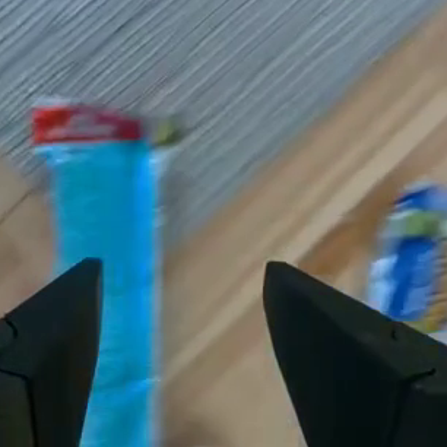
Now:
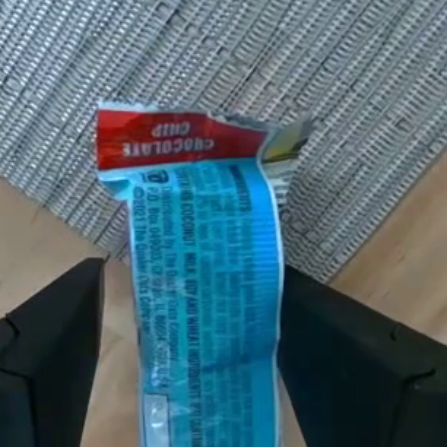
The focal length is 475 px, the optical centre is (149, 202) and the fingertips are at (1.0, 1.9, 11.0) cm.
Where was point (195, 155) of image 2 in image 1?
[101, 137]
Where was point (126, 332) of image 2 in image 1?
[32, 255]
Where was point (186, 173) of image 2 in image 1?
[95, 150]
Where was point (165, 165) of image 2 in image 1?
[81, 143]
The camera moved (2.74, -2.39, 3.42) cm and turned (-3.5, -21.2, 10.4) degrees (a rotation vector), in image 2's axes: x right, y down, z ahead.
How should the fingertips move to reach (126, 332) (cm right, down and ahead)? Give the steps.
In image 1: (32, 255)
Lens distortion: small
With the camera's turn undone = (32, 255) rotated by (3.5, 21.2, -10.4) degrees = (218, 229)
Disparity in y = 229 - 332 = -103 px
Pixels from centre = 229 - 202 = 27 px
Depth = (focal length * move down - pixels from centre * move ahead) / disparity = (475 * (-2.39) - 27 * 3.42) / (-103) = (-1135.25 - 92.34) / (-103) = -1227.59 / (-103) = 11.9 cm
Right of the camera = (x - centre x) * depth / focal length = (126 - 149) * 11.9 / 475 = -0.6 cm
Down from the camera = (y - centre y) * depth / focal length = (332 - 202) * 11.9 / 475 = 3.3 cm
Offset = (right, down, depth) - fingertips = (-0.6, 3.3, 11.9) - (1.0, 1.9, 11.0) = (-1.6, 1.4, 0.9) cm
Between the fingers? maybe
